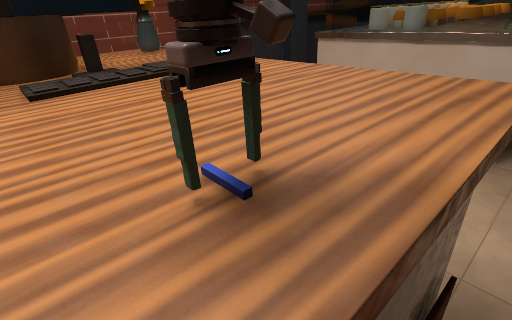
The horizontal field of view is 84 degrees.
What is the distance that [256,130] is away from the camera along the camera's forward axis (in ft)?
1.145

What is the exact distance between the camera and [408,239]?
25.8 cm

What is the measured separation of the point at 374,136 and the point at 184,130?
31.9cm

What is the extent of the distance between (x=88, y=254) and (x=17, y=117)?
612 mm

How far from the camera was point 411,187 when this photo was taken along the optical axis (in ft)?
1.084

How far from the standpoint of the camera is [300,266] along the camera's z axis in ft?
0.780

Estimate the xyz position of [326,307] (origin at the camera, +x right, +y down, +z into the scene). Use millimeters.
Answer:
(50, 105, 204)

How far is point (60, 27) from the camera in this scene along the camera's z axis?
1156 millimetres

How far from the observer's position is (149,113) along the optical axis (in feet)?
2.123

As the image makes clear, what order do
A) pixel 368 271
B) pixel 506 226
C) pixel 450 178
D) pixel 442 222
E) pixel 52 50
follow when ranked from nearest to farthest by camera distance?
pixel 368 271
pixel 442 222
pixel 450 178
pixel 52 50
pixel 506 226

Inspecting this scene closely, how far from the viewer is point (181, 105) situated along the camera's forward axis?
0.271 meters

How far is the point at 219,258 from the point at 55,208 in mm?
219

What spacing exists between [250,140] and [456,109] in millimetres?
449

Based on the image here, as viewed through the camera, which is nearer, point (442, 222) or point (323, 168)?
point (442, 222)

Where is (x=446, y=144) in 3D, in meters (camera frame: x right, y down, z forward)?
(0.281, -0.023, 0.424)

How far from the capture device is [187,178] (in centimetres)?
31.0

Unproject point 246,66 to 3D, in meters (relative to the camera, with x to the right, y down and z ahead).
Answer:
(-0.010, -0.097, 0.296)

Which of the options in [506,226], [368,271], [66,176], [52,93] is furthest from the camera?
[506,226]

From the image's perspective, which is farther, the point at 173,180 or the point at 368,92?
the point at 368,92

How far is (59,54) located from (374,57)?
6.949ft

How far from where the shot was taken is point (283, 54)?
12.924 ft

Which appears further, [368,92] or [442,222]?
[368,92]

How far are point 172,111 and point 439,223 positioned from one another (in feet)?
0.981
